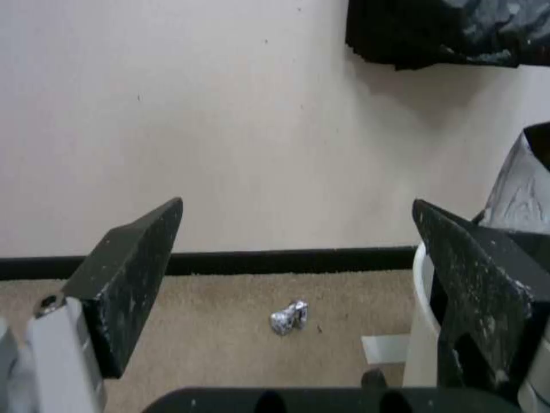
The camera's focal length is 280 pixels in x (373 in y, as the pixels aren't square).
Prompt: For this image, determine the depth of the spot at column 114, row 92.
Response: ~58.8 centimeters

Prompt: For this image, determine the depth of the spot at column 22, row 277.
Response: ~75.2 centimeters

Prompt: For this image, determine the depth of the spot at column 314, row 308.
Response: ~66.6 centimeters

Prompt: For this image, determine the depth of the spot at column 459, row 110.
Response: ~60.1 centimeters

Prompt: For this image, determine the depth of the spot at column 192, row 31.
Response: ~54.6 centimeters

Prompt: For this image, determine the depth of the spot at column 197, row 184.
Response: ~66.5 centimeters

